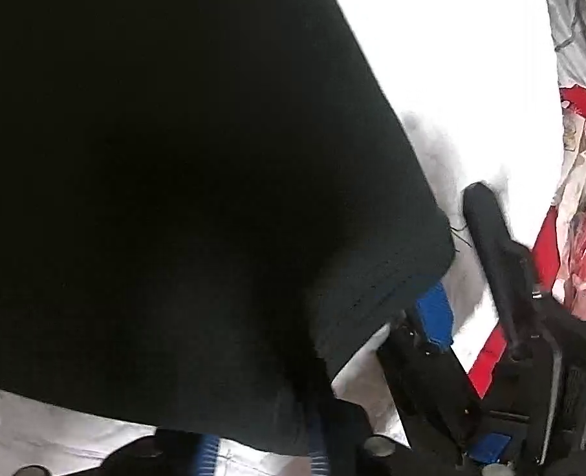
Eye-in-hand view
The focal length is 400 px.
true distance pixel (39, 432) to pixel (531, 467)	18.1 cm
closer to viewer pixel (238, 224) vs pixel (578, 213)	pixel (238, 224)
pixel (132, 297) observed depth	8.2 cm
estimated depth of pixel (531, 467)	12.7 cm
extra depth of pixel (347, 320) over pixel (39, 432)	5.3 cm
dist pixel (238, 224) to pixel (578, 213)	80.2 cm
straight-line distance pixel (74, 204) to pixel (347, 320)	9.2 cm
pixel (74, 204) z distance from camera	6.9 cm
